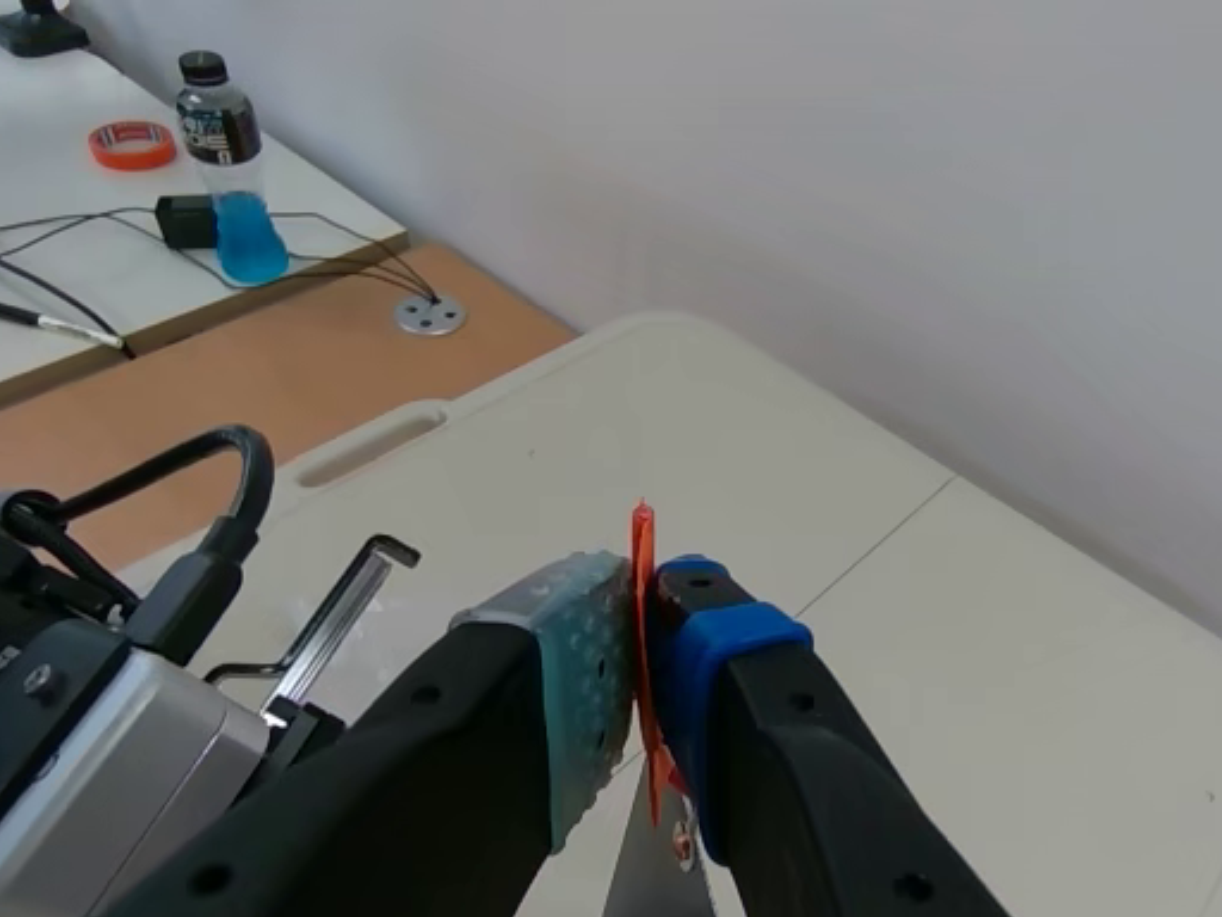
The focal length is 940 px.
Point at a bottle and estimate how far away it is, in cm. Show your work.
Location: (218, 118)
Opposite edges: (200, 50), (258, 282)
Size in the image = sqrt((258 - 200)^2 + (282 - 50)^2) = 239 px
Actual size ≈ 22.5 cm
Distance from the camera = focal length * actual size / size in the image = 940 * 22.5 / 239 = 88.5 cm
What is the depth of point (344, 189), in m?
1.15
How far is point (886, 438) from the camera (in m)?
0.65
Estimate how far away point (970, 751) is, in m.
0.49
